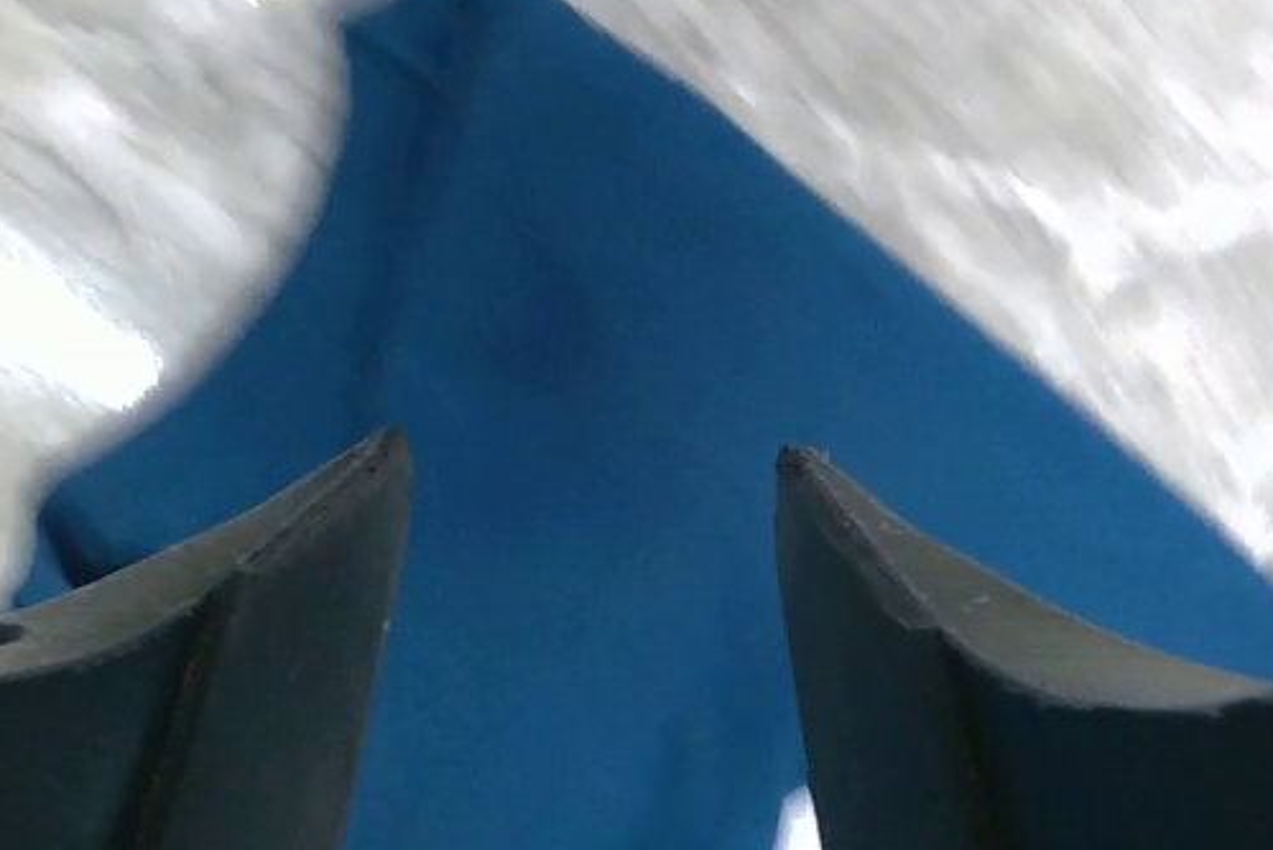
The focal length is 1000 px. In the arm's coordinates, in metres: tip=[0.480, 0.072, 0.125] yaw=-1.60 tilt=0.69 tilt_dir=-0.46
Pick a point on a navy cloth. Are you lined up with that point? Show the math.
Navy cloth: pixel (557, 274)
Where the gripper would land if lowered straight down: (463, 306)
Error right in the picture ≈ 0.024 m
Error up in the picture ≈ 0.008 m
Picture right, in the arm's axes = (cos(yaw), sin(yaw)) = (cos(-1.60), sin(-1.60)) = (-0.029, -1.000)
Picture up, in the arm's axes = (-sin(yaw), cos(yaw)) = (1.000, -0.029)
Move = error right · picture right + error up · picture up = 0.024 · (-0.029, -1.000) + 0.008 · (1.000, -0.029) = (0.007, -0.024) m
Target = tip + move = (0.480, 0.072) + (0.007, -0.024) = (0.487, 0.048) m
Distance to move = √(0.007² + (-0.024)²) = 0.025 m
Lined up (within 0.02 m)? 0.025 ≥ 0.02, so no
